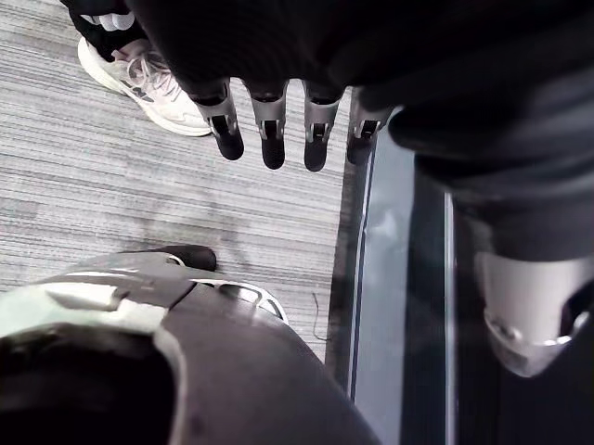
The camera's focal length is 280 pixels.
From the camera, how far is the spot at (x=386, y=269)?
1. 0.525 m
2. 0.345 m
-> 1
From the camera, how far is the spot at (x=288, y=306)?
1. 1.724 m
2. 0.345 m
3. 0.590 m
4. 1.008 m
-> 3
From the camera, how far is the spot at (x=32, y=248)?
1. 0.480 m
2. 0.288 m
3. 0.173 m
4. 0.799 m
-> 1
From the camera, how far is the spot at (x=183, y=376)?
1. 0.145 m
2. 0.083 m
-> 2
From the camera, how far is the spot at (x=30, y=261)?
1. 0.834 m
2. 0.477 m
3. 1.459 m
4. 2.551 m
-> 2
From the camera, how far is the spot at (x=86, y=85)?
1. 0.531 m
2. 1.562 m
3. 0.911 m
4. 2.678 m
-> 1
